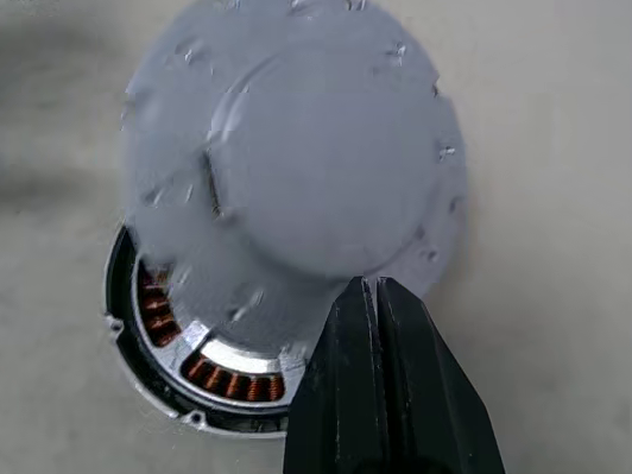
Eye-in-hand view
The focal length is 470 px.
camera depth of the spot at (367, 289): 8.4 cm.
range to the lid @ (301, 155): 9.3 cm.
depth reading for the spot at (321, 244): 9.4 cm.
camera range to the spot at (160, 102): 8.9 cm.
